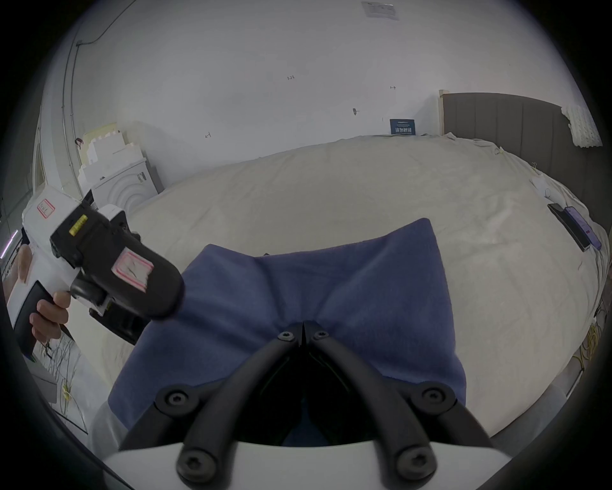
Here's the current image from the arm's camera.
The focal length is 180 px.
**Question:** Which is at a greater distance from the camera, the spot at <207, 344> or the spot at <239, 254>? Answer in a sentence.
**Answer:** That would be the spot at <239, 254>.

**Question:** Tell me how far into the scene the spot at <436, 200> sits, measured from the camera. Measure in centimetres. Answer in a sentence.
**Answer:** I'd say 22.7 cm.

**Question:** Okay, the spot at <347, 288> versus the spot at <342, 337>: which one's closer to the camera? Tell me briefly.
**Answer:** The spot at <342, 337>, it seems.

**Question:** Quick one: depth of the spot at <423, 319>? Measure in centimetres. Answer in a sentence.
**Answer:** It's about 10.3 cm away.

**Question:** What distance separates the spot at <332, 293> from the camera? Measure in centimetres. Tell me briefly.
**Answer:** About 13.8 cm.

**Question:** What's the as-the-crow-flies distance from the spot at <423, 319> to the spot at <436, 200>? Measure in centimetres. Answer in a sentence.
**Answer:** I'd say 21.0 cm.

